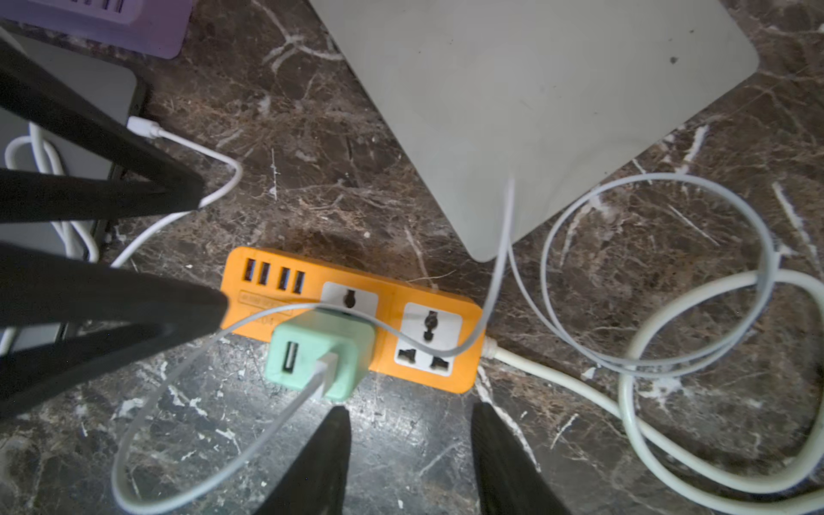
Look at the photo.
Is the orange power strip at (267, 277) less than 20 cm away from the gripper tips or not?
Yes.
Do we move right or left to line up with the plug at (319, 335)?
left
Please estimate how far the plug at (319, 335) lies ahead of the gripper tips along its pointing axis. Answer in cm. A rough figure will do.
4
